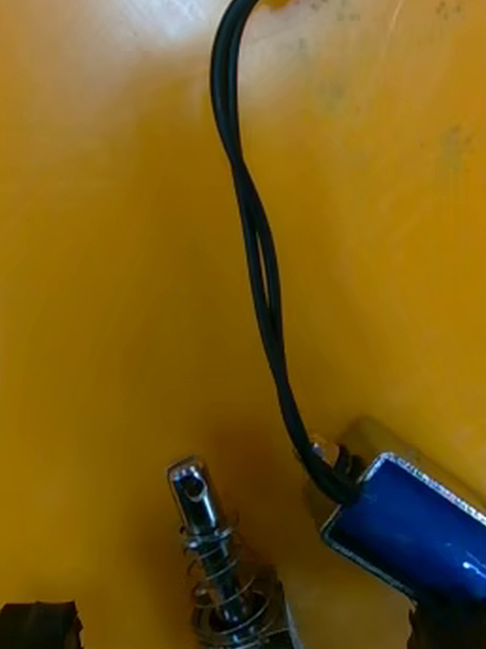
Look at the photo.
Measured in 3D, the distance from the point at (63, 416) to the point at (398, 608) is 0.06 metres.
The point at (132, 259) has a depth from the camera of 0.10 metres.
The camera sees the point at (358, 259) at a depth of 0.10 metres.
The depth at the point at (398, 608) is 0.12 metres.
The depth at the point at (63, 416) is 0.11 metres.
The point at (226, 334) has a depth from the camera of 0.10 metres.
The camera is separated from the point at (166, 104) by 0.10 metres.
The camera sees the point at (358, 110) at a depth of 0.10 metres.
